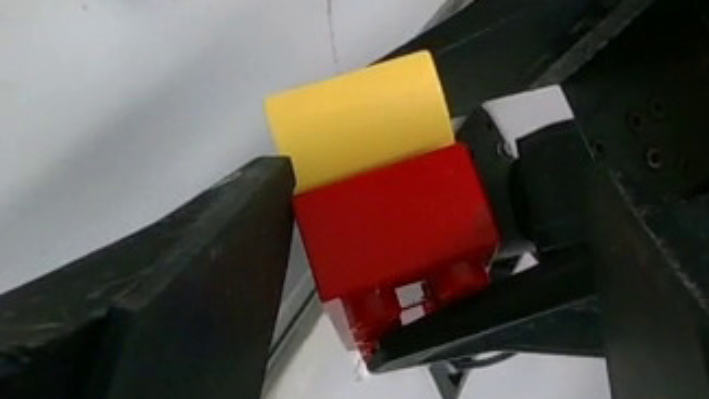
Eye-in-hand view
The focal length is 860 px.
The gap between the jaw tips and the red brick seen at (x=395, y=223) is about 1.1 cm.
